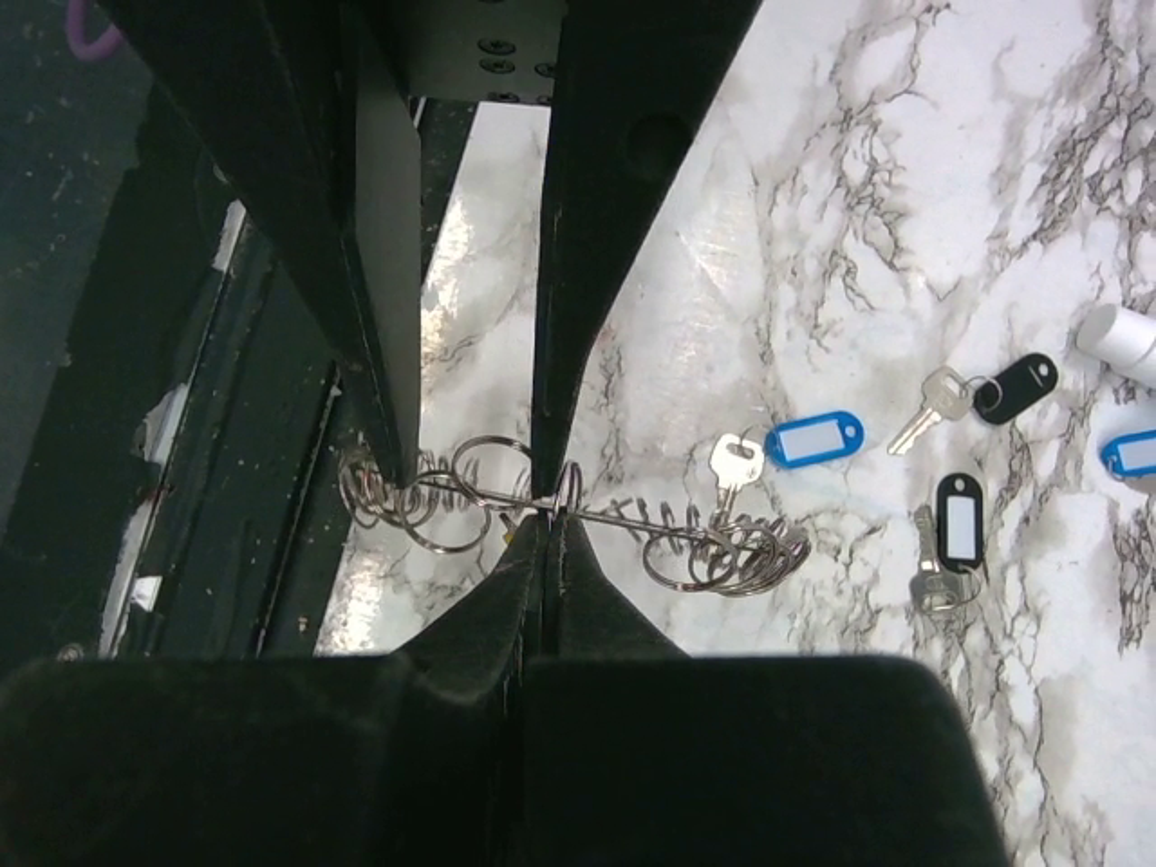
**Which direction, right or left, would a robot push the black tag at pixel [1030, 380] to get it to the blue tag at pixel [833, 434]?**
Left.

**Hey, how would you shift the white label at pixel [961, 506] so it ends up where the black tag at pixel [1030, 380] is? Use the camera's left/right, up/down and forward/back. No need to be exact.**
Right 4 centimeters, up 6 centimeters, forward 1 centimeter.

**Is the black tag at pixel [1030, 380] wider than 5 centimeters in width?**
No.

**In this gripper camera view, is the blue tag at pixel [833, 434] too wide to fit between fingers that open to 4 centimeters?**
No.

